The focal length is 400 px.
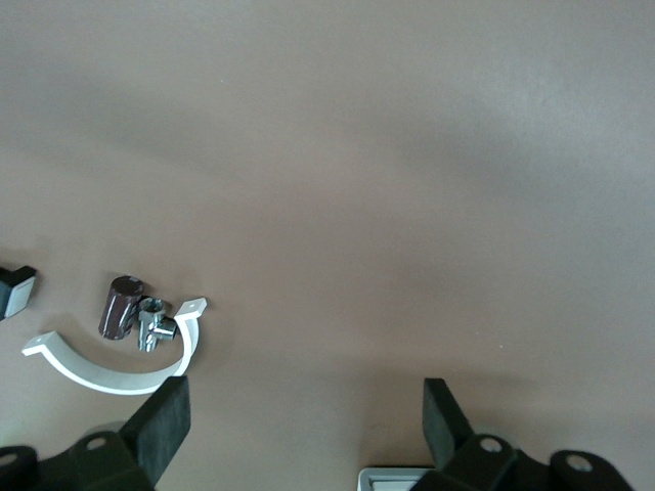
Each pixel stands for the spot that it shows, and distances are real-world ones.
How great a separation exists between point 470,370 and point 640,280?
198 millimetres

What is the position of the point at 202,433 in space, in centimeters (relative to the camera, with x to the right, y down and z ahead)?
(-16.3, 23.3, 50.0)

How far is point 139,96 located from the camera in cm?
31.3

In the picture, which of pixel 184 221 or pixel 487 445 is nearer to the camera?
pixel 487 445

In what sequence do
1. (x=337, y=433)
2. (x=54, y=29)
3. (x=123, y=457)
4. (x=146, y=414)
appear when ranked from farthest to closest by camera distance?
(x=337, y=433) → (x=54, y=29) → (x=146, y=414) → (x=123, y=457)

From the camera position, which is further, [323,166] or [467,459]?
[323,166]

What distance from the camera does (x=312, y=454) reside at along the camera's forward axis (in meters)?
0.523

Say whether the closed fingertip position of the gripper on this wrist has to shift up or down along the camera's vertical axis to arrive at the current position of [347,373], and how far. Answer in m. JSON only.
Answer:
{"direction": "down", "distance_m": 0.081}

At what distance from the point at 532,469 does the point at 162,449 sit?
111 mm

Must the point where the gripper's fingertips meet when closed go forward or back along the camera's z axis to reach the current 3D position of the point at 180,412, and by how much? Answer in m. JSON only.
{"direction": "back", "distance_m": 0.021}

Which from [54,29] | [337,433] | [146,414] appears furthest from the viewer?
[337,433]

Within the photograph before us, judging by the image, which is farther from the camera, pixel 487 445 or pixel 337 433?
pixel 337 433

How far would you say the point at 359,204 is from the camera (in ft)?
1.179

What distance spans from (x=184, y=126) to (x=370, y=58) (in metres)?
0.159

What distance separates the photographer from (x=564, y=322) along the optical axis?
1.402ft

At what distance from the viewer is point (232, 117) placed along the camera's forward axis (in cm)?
32.2

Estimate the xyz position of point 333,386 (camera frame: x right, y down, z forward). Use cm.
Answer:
(0.3, 16.0, 46.5)

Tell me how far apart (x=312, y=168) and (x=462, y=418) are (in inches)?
10.27

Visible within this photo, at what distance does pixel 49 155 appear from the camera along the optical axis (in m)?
0.334

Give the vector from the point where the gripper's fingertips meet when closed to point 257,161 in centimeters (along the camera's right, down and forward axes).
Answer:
(-5.2, -13.8, 17.5)

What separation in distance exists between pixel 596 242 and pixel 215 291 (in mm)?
378

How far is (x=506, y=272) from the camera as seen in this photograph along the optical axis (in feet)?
1.301

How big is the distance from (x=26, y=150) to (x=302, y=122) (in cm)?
23.4

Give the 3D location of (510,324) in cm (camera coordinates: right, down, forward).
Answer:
(19.4, 8.1, 42.8)

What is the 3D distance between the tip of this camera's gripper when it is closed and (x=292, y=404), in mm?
340

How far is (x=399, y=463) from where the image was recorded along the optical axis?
53.5 cm

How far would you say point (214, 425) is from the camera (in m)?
0.493
